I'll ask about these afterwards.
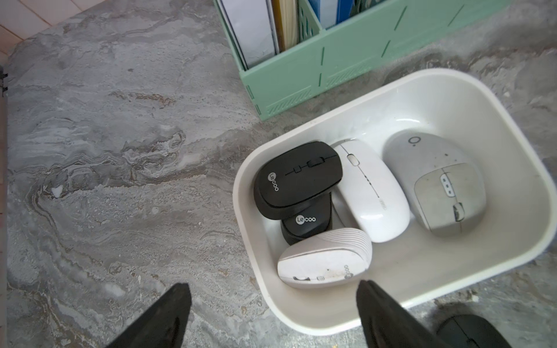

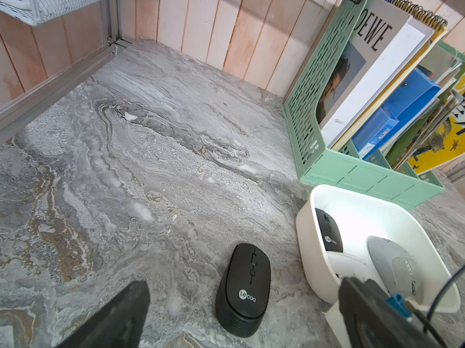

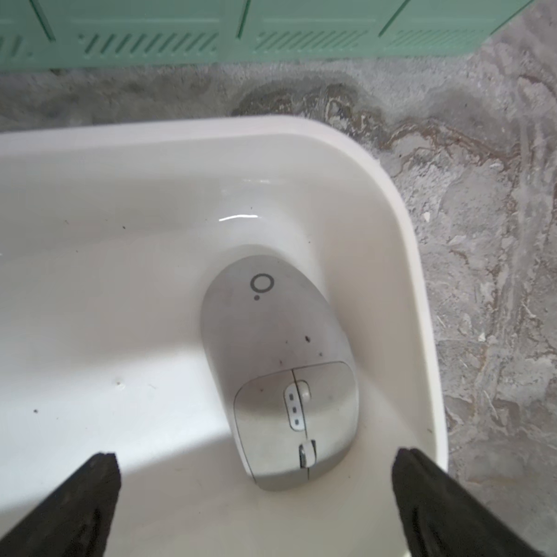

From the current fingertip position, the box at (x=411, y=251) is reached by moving 55 millimetres right, 48 millimetres up and 40 millimetres forward.
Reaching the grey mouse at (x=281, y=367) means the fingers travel 10 millimetres right, 2 millimetres up and 38 millimetres forward.
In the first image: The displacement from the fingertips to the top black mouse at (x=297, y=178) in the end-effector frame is 23 millimetres right, 1 millimetre up and 107 millimetres forward.
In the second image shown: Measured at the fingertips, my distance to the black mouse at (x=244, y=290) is 149 millimetres.
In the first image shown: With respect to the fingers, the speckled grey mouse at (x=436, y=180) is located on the right.
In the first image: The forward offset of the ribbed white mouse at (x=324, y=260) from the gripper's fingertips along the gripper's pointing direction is 67 millimetres.
